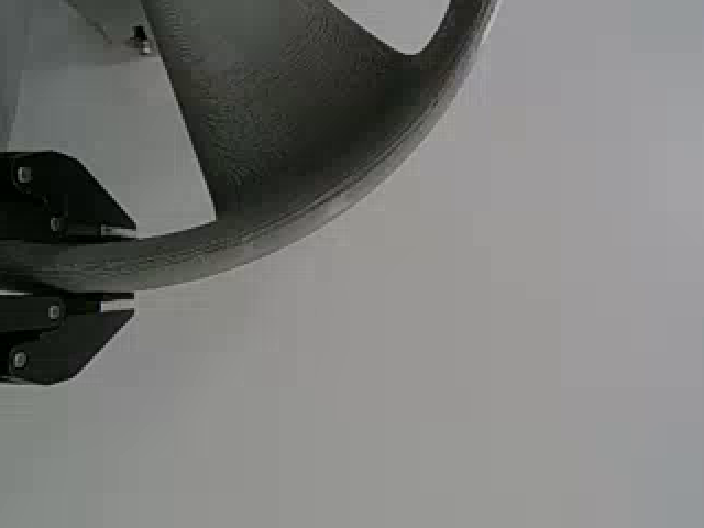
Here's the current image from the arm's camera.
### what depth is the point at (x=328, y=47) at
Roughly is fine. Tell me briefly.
I'd estimate 16 centimeters.

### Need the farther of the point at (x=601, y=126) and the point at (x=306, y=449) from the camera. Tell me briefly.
I think the point at (x=601, y=126).

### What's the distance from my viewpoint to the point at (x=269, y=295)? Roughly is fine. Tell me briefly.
Roughly 25 centimeters from the viewpoint.

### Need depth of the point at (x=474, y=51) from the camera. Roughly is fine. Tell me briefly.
Its depth is about 15 centimeters.

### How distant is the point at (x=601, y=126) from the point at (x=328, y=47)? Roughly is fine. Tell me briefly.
I'd say 23 centimeters.

